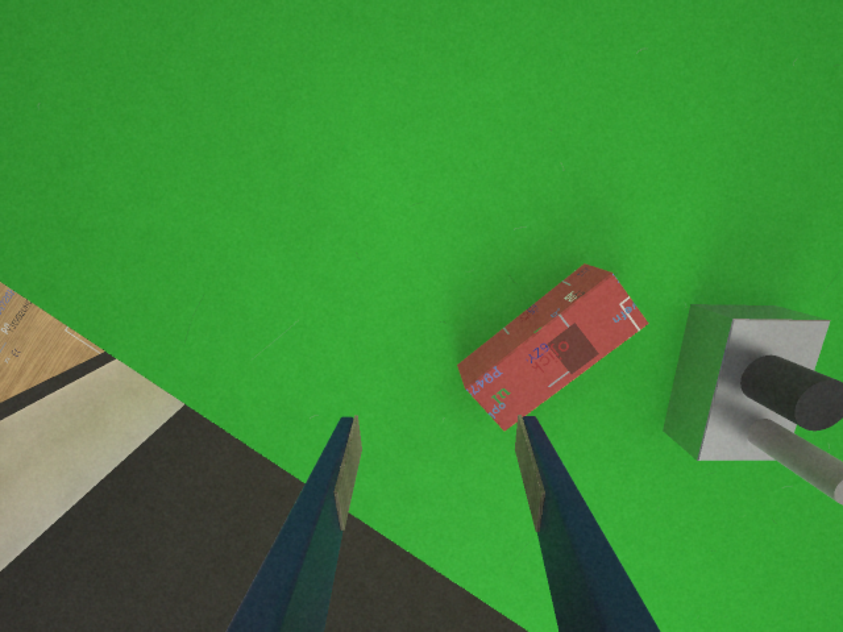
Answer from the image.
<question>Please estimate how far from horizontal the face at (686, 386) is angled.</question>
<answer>approx. 90 degrees</answer>
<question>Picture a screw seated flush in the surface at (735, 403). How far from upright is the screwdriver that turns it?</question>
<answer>approx. 0 degrees</answer>
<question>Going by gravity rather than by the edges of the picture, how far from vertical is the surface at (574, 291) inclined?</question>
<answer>approx. 0 degrees</answer>
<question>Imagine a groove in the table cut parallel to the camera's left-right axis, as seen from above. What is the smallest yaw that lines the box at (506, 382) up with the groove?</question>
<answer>approx. 41 degrees</answer>
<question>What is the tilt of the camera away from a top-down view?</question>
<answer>approx. 16 degrees</answer>
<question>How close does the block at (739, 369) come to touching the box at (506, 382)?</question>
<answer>approx. 0.039 meters</answer>
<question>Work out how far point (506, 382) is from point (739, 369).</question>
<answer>approx. 0.109 meters</answer>
